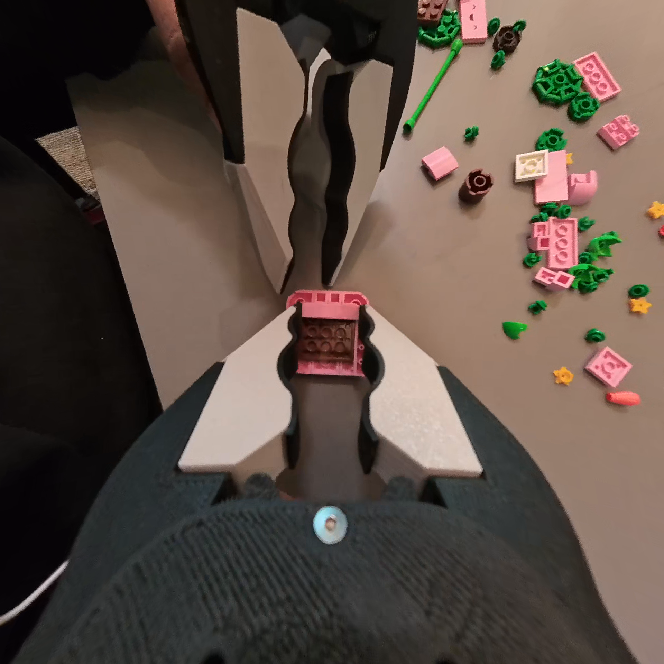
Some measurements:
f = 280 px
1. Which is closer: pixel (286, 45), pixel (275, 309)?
pixel (286, 45)
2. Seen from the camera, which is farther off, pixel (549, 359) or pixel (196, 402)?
pixel (549, 359)
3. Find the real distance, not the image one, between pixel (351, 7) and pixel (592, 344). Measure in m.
0.197m
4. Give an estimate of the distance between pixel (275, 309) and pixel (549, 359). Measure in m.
0.163m
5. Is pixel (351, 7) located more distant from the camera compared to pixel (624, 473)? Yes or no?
no
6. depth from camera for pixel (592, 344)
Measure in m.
0.160m
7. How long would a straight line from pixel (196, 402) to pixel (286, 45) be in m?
0.121m
